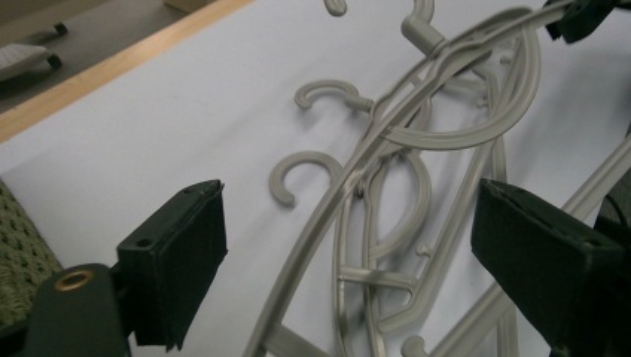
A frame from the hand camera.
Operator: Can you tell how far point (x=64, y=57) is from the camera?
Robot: 157 centimeters
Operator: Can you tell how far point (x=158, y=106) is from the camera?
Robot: 36 centimeters
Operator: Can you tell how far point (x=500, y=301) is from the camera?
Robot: 21 centimeters
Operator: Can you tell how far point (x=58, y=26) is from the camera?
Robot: 168 centimeters
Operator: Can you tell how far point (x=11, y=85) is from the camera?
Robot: 144 centimeters
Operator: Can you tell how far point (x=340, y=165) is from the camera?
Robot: 28 centimeters
